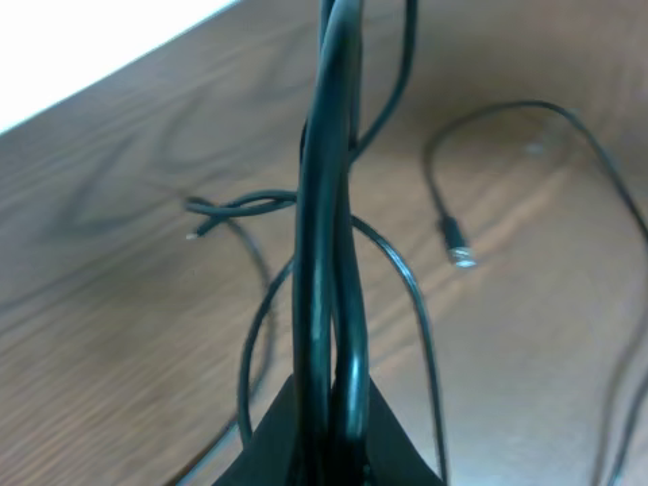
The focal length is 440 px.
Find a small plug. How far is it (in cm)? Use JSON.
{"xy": [459, 254], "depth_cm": 36.2}
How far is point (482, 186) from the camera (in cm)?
38.8
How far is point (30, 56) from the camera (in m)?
0.33
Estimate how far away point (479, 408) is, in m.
0.32
